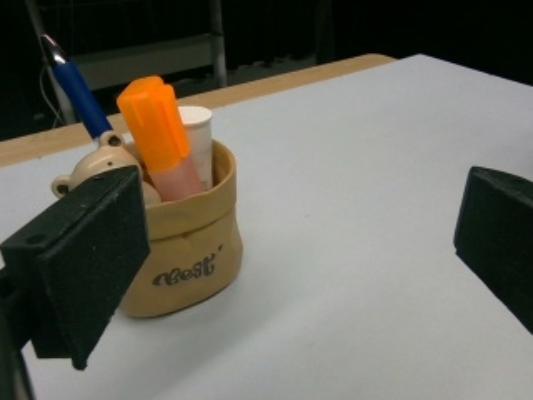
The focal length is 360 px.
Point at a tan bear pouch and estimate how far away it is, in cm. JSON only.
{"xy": [189, 270], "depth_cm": 18.8}
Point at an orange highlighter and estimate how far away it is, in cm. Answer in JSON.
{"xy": [147, 104], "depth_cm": 14.8}
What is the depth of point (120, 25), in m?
1.79
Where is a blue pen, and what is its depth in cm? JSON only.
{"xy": [67, 72], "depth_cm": 17.9}
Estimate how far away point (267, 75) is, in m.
2.41
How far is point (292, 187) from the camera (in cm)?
31.0
